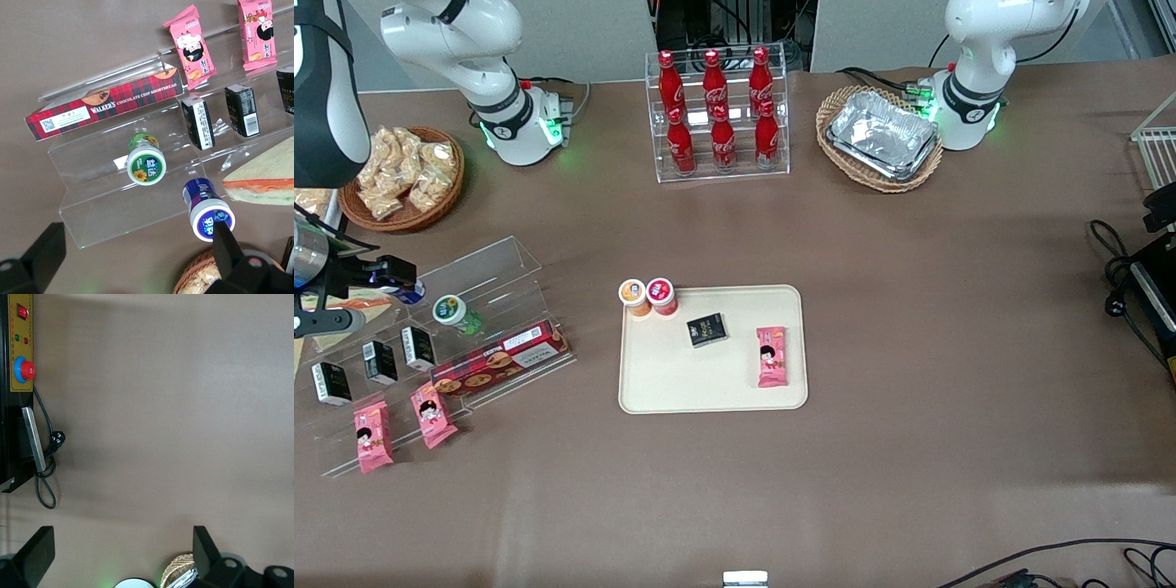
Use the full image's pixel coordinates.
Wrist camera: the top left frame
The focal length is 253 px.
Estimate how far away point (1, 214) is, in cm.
53.3
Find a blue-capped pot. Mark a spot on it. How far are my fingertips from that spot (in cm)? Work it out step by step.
Where the fingertips would meet: pixel (141, 223), depth ≈ 15.5 cm
Blue-capped pot: pixel (208, 211), depth ≈ 30.6 cm
Ahead = object depth - fingertip depth = 30.6 - 15.5 = 15.1 cm
Right of the fingertips ≈ 7.2 cm
Down from the fingertips ≈ 3.8 cm
Distance = √(ahead² + right² + down²) = √(15.1² + 7.2² + 3.8²) = 17.2 cm
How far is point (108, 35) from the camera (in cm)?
44.7
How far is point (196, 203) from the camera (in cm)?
32.6
